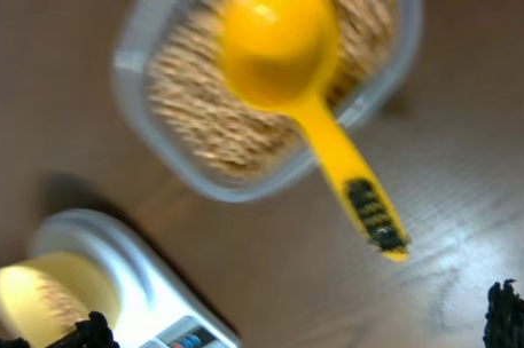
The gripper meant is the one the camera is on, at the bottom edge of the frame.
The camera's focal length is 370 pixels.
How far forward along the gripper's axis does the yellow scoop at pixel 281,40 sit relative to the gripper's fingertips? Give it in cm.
14.6
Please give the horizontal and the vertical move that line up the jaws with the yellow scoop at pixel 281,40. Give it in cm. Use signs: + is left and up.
0.4, 6.8
